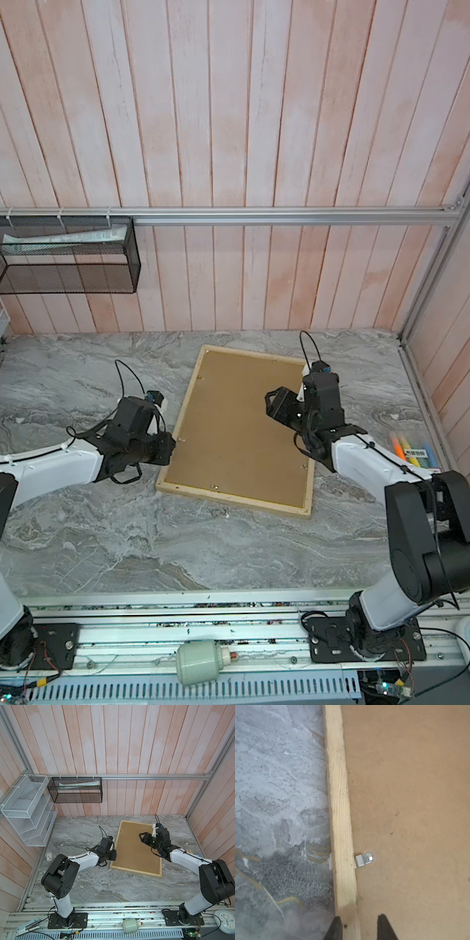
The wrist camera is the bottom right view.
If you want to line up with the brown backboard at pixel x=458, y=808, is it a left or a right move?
right
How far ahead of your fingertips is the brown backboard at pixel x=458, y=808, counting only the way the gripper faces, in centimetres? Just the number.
9.1
